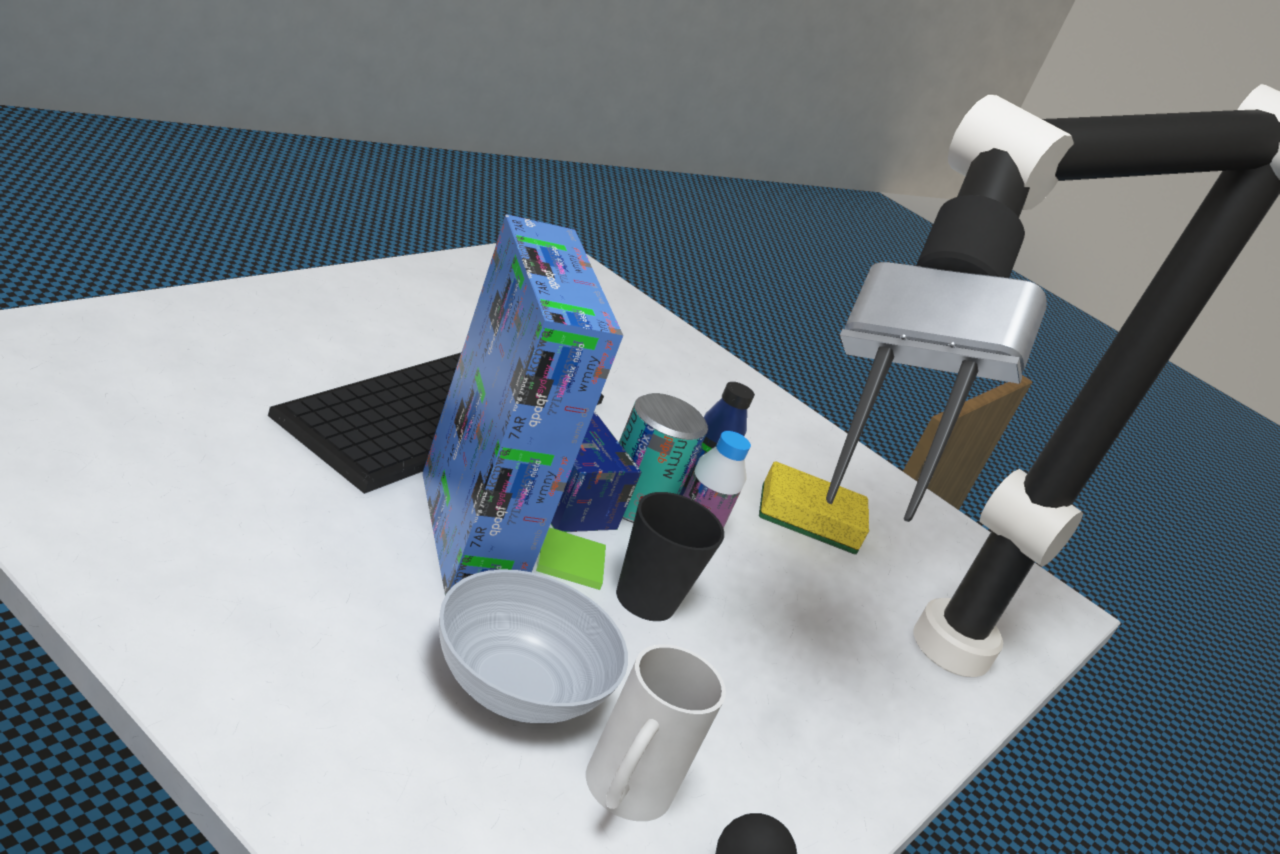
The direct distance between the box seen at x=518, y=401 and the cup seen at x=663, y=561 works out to 8 inches.
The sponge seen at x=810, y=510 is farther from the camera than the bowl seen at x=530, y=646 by 11 inches.
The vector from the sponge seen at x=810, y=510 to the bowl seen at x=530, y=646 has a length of 16 inches.
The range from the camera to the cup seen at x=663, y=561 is 43 inches.
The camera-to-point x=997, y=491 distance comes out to 46 inches.
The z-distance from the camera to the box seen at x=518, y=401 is 38 inches.
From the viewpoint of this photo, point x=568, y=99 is 181 inches away.
